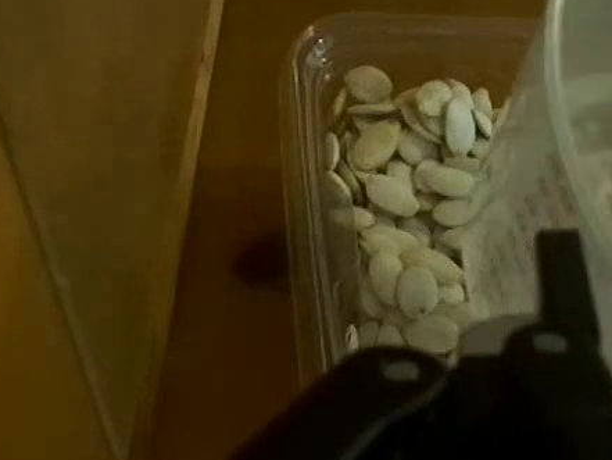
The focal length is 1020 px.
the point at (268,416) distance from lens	34cm
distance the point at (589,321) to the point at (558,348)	1cm
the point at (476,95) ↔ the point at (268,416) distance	14cm
